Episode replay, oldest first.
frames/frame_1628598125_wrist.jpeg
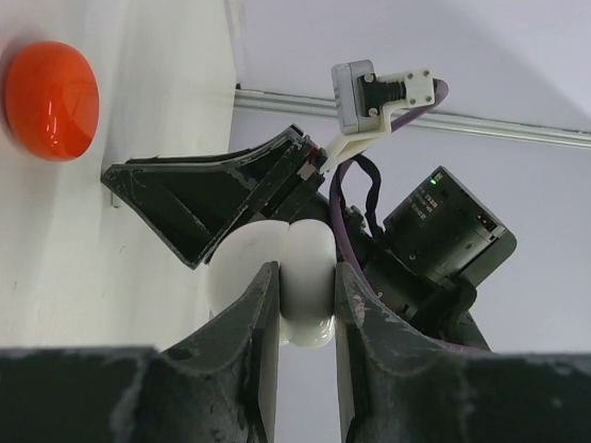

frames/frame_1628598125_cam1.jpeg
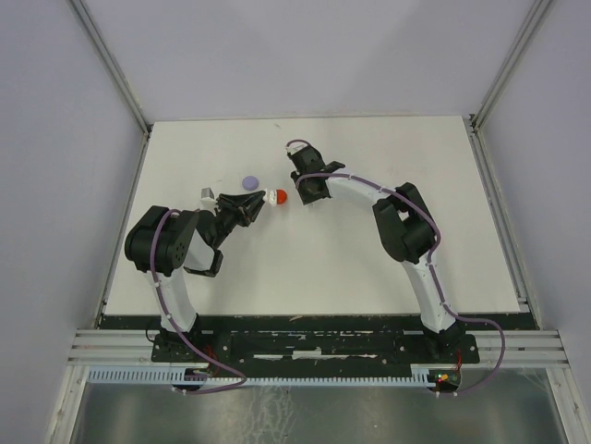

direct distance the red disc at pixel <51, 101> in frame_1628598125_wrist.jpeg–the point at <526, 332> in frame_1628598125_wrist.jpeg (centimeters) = 98.3
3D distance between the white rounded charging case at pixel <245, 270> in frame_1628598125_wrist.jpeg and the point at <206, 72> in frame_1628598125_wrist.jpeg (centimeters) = 45.4
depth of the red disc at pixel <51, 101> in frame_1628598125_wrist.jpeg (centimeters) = 16.2
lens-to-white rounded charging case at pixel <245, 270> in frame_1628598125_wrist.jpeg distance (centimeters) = 15.7
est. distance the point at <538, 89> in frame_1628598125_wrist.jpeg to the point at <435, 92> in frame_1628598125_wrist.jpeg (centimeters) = 69.9
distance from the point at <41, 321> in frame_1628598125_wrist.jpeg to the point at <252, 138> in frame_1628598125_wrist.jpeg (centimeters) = 73.3
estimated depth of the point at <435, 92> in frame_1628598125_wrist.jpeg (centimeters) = 23.3
